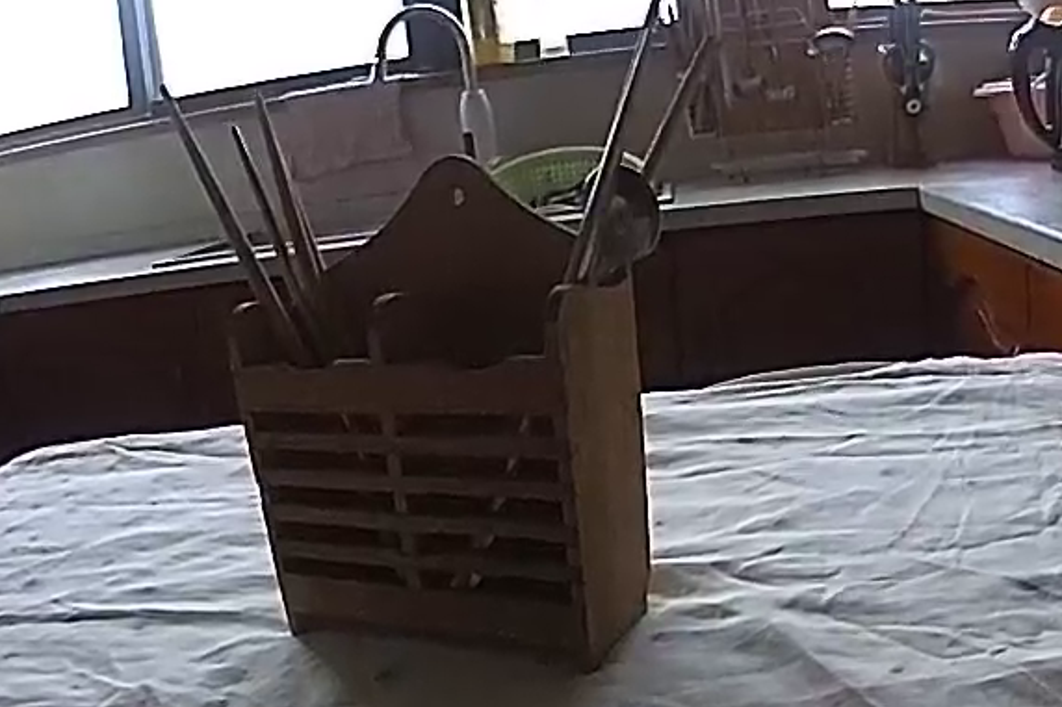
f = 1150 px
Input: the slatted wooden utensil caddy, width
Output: About 15.7 cm.
